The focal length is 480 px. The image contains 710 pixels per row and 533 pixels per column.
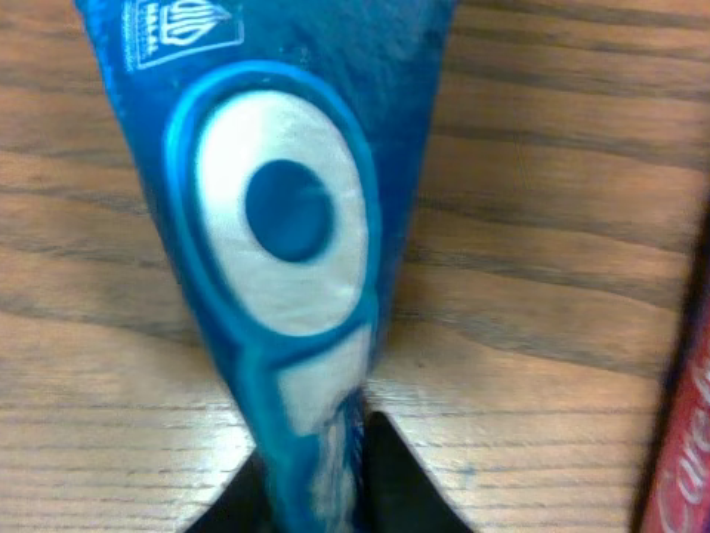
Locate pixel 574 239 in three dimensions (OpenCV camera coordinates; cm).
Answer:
(4.8, -0.6, 10.8)

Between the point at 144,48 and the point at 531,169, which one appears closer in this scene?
the point at 144,48

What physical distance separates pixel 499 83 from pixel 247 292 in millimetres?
69

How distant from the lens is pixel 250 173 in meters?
0.07

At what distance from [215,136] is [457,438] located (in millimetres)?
88

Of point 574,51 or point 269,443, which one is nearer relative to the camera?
point 269,443

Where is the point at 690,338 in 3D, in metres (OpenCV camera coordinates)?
(0.077, 0.016, 0.114)

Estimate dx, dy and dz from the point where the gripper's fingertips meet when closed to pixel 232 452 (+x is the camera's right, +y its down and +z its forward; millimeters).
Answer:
(-22, 9, 15)

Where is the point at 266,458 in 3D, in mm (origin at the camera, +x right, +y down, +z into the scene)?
(-13, 27, 68)

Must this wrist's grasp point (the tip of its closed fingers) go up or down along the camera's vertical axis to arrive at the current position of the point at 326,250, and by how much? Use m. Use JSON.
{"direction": "up", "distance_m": 0.036}

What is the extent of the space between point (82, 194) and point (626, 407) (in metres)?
0.13

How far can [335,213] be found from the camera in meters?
0.07

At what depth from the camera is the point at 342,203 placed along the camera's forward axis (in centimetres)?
6.8

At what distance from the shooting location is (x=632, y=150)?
10.5 cm

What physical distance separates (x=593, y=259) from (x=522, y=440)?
1.78 inches

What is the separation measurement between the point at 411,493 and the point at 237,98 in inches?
2.27

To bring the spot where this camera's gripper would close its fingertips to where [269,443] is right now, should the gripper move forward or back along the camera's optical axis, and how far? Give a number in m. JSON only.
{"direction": "back", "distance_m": 0.028}

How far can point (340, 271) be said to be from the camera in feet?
0.22

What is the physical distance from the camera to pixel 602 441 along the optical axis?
118mm

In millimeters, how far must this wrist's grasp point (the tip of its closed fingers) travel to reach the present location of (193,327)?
37

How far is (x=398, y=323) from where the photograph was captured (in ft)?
0.35

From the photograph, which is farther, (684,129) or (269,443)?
(684,129)

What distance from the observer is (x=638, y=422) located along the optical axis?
0.12 meters

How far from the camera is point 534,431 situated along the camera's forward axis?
0.381ft

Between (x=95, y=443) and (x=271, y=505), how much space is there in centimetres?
6.3
